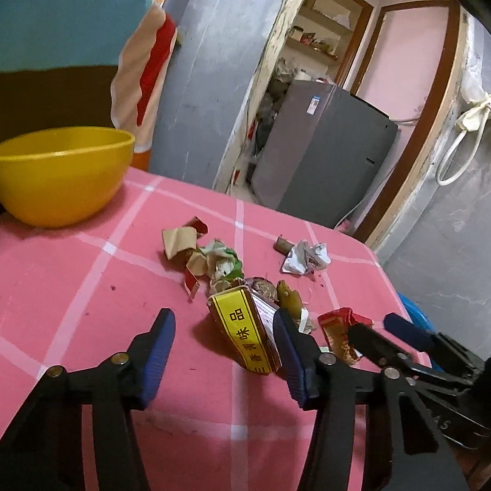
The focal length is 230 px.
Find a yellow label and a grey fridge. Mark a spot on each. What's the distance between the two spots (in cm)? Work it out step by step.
Yellow label: at (232, 306), depth ≈ 11.4 cm
Grey fridge: at (326, 148), depth ≈ 91.8 cm
Difference in the image plane ≈ 70.4 cm
Depth difference = 91.8 − 11.4 = 80.4 cm
Straight-line distance = √(difference in the image plane² + depth difference²) = √(70.4² + 80.4²) = 106.9 cm
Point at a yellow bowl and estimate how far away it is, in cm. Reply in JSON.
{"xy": [51, 178], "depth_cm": 10.9}
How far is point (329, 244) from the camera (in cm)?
29.0
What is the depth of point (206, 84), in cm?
46.8
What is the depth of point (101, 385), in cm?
6.0
